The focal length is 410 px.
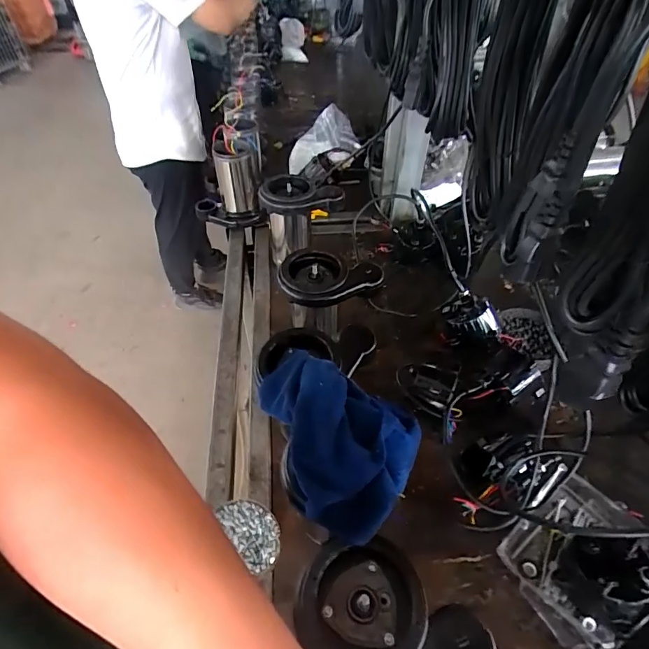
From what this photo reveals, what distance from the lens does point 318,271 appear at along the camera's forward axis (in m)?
0.69

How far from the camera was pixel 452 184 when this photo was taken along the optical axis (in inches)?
40.79

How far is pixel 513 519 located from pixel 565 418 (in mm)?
242

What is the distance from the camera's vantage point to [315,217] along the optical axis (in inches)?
42.59

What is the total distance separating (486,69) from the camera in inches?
16.65

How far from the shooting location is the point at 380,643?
1.192 feet

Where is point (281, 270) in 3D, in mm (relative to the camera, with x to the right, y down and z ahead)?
(-70, -89, 678)

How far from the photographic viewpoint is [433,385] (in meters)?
0.65

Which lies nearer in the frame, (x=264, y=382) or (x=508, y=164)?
(x=508, y=164)

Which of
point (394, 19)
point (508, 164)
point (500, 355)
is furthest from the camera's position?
point (394, 19)

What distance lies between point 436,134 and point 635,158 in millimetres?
406

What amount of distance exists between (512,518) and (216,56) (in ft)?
5.17

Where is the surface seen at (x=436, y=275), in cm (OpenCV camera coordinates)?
(24.6, -10.7, 90.8)

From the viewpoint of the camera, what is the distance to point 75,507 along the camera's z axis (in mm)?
209

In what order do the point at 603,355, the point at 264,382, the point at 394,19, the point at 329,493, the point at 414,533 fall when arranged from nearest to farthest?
1. the point at 603,355
2. the point at 329,493
3. the point at 264,382
4. the point at 414,533
5. the point at 394,19

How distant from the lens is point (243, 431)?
1502mm

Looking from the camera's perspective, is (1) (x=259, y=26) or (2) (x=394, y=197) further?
(1) (x=259, y=26)

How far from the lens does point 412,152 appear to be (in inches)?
34.83

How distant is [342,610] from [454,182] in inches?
37.31

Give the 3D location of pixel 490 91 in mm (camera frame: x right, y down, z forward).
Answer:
(176, -247, 439)

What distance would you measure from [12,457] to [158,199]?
139.6 cm

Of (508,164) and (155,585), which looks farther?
(508,164)

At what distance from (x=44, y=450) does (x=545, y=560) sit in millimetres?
600
